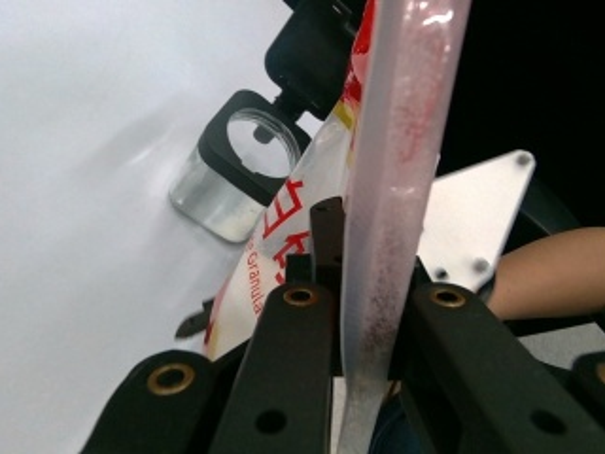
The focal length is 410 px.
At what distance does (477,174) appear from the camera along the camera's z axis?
0.601ft

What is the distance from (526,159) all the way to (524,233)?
0.310 metres

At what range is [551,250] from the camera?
343 mm

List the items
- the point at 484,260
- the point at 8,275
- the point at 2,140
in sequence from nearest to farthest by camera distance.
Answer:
1. the point at 484,260
2. the point at 8,275
3. the point at 2,140

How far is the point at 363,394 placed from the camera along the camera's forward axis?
8.0 centimetres

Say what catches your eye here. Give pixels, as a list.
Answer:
- bag (401, 163)

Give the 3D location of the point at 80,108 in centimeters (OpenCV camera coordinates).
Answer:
(-16.7, -8.9, 30.8)

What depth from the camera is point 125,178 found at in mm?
305

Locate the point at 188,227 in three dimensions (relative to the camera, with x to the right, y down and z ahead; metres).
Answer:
(-0.088, 0.001, 0.316)

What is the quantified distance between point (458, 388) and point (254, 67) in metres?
0.429

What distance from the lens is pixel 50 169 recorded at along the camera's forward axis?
278 millimetres

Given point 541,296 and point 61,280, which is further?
point 541,296

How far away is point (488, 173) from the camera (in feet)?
0.600

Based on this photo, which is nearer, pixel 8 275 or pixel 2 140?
pixel 8 275

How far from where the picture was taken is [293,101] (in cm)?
30.6

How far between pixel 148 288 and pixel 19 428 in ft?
0.334

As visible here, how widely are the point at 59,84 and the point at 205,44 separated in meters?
0.152

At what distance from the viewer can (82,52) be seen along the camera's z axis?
1.080ft
